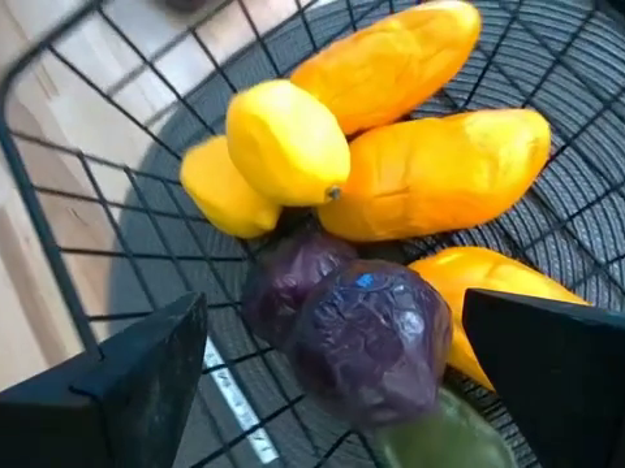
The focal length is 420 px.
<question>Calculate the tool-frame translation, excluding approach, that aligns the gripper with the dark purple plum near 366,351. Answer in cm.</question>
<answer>right by 1.2, down by 3.1</answer>
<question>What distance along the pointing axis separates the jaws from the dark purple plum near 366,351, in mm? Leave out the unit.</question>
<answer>24</answer>
